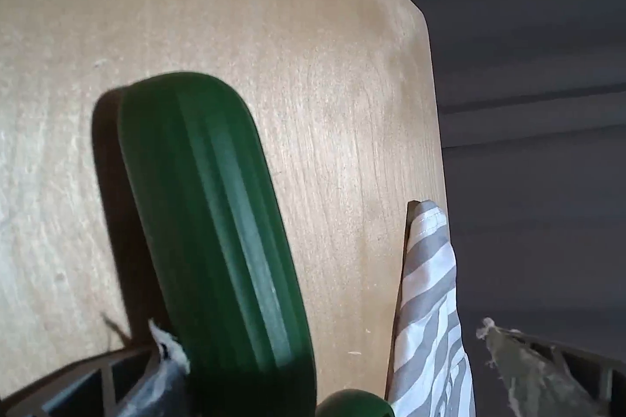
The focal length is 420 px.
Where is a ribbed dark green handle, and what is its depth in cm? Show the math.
Location: (201, 184)
Edges: (166, 306), (294, 270)
Span in the image = √((294 − 166)² + (306 − 270)²) = 133 px
Real span ≈ 2.9 cm
Distance from the camera = focal length × real span / span in the image = 420 × 2.9 / 133 = 9.2 cm
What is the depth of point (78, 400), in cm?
7.2
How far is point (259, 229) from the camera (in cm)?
9.1
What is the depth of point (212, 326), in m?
0.087
